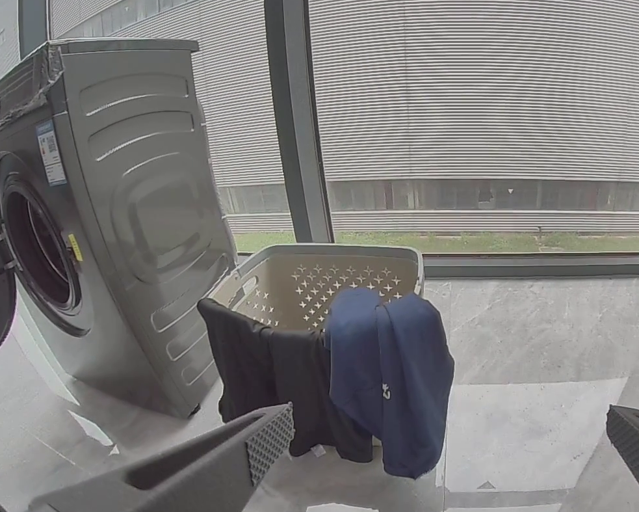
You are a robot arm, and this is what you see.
[INFO] the spot at <525, 43> observed depth: 30.8 inches
[INFO] depth reading for the spot at <619, 328>: 28.0 inches
[INFO] sensor-to-spot at <443, 317> distance: 38.7 inches
